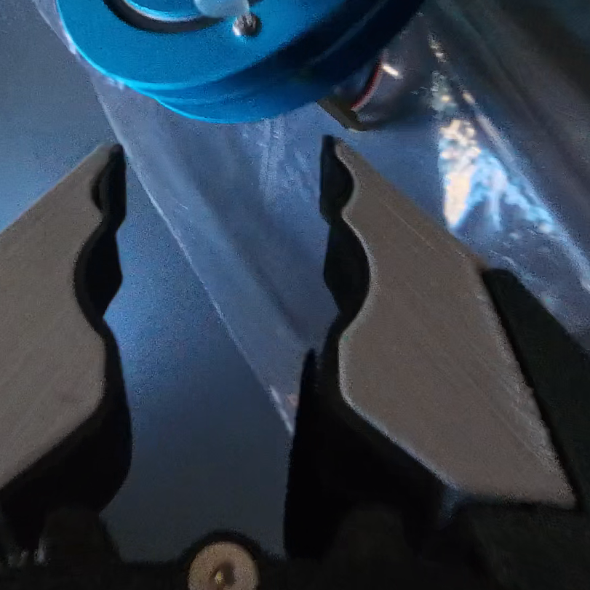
- From the camera, how far is the disc seen at (182, 65)? I need it in centimeters.
- 13.8 cm
- Going by depth from the camera, is the spot at pixel (532, 325) the nearer one relative to the spot at pixel (151, 124)? (Y/N)
- Y
- Of the two, the spot at pixel (405, 409) and the spot at pixel (107, 319), which one is farther back?
- The spot at pixel (107, 319)
